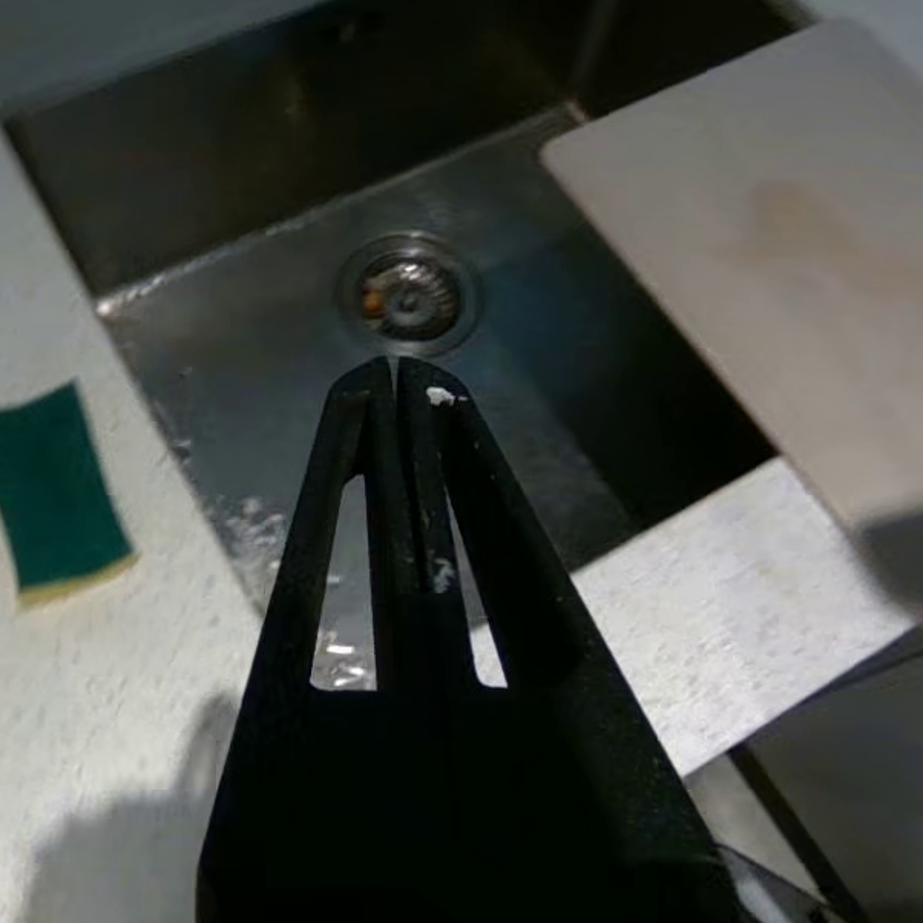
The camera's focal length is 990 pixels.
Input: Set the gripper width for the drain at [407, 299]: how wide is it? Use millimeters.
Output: 112 millimeters
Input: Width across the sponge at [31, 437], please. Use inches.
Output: 1.9 inches
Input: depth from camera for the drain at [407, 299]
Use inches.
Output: 31.4 inches
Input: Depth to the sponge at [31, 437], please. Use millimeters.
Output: 486 millimeters
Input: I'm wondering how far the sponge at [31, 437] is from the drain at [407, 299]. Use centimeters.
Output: 39.2 centimeters
